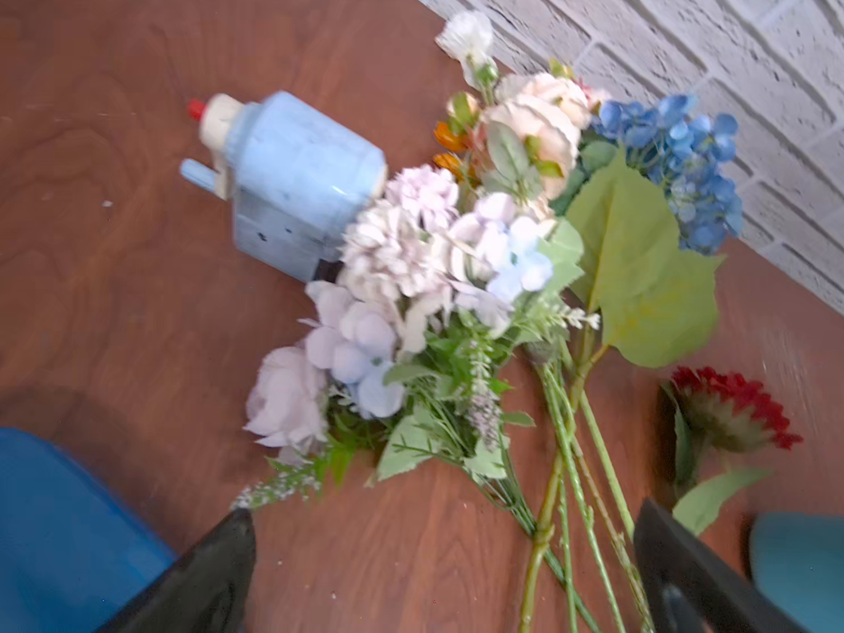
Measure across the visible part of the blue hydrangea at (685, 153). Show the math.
Real size: about 13.7 cm
Edge pixels: (650, 107), (741, 225)
Size in pixels = sqrt((741 - 650)^2 + (225 - 107)^2) = 149 px
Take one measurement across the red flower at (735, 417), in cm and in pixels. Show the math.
Real size: about 6.2 cm
Edge pixels: (728, 450), (744, 377)
Size in pixels = sqrt((744 - 728)^2 + (450 - 377)^2) = 75 px
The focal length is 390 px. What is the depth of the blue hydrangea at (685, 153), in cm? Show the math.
Distance from the camera = focal length * real size / size in pixels = 390 * 13.7 / 149 = 35.9 cm
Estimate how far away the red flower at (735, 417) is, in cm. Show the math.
Distance from the camera = focal length * real size / size in pixels = 390 * 6.2 / 75 = 32.2 cm
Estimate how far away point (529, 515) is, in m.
0.247
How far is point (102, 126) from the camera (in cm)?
22.3
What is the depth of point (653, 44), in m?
0.433
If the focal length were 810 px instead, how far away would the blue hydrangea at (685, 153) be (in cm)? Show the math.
Distance from the camera = focal length * real size / size in pixels = 810 * 13.7 / 149 = 74.5 cm
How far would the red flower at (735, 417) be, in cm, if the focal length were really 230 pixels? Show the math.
Distance from the camera = focal length * real size / size in pixels = 230 * 6.2 / 75 = 19.0 cm
